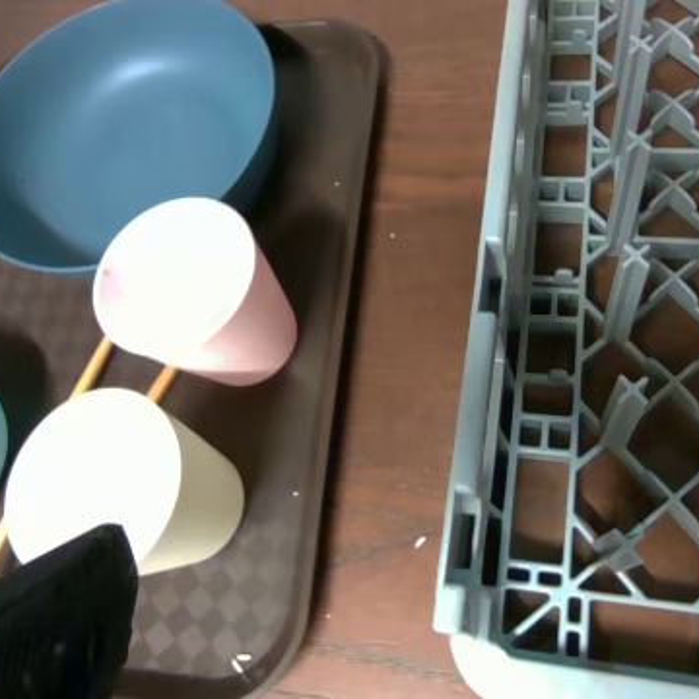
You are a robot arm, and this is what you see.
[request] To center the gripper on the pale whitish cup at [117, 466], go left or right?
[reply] left
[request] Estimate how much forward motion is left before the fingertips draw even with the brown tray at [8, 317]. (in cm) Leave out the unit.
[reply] 28.6
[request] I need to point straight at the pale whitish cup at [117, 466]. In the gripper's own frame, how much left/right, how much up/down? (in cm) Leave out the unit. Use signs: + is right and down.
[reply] (-12.7, 7.6)
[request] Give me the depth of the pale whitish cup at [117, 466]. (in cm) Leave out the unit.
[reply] 25.0
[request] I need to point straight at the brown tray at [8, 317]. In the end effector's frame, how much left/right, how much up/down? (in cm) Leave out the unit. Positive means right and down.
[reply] (-26.5, 7.3)
